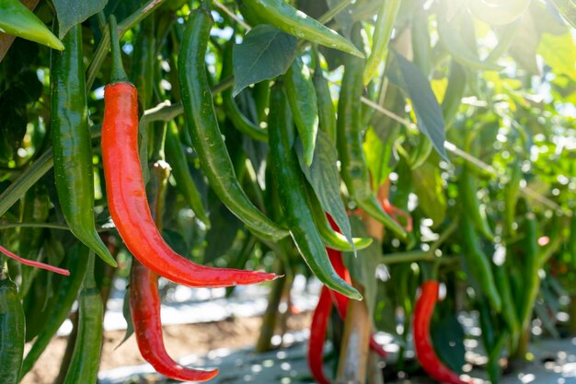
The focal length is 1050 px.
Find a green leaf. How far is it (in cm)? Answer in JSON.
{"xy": [326, 180], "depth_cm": 66.3}
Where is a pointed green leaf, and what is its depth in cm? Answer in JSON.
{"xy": [420, 99], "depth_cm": 74.6}
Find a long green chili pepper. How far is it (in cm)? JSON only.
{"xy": [74, 143], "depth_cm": 57.7}
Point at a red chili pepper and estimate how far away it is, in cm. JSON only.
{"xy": [136, 195], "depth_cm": 56.0}
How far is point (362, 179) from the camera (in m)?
0.740
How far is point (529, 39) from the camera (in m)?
0.934
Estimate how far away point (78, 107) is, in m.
0.582
